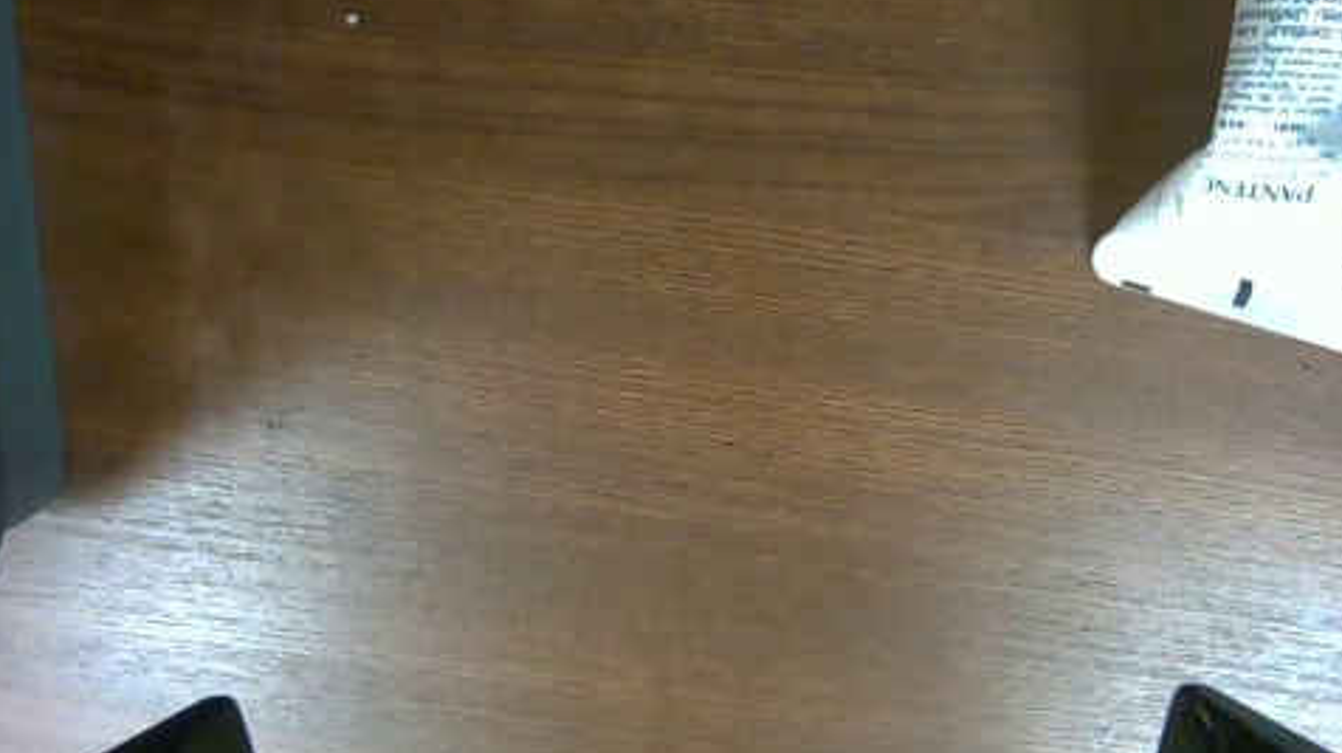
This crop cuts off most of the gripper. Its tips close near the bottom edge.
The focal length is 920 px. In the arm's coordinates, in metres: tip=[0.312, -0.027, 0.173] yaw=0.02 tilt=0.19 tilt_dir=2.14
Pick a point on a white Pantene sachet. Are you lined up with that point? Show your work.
White Pantene sachet: pixel (1270, 235)
Spot straight below the gripper: (772, 354)
Gap right in the image ≈ 0.113 m
Gap up in the image ≈ 0.042 m
Image right, in the arm's axes = (cos(yaw), sin(yaw)) = (cos(0.02), sin(0.02)) = (1.000, 0.020)
Image up, in the arm's axes = (-sin(yaw), cos(yaw)) = (-0.020, 1.000)
Move = gap right × image right + gap up × image up = 0.113 × (1.000, 0.020) + 0.042 × (-0.020, 1.000) = (0.112, 0.044) m
Goal = tip + move = (0.312, -0.027) + (0.112, 0.044) = (0.424, 0.017) m
Length of the move = √(0.112² + 0.044²) = 0.120 m
Lined up (within 0.02 m)? 0.120 ≥ 0.02, so no
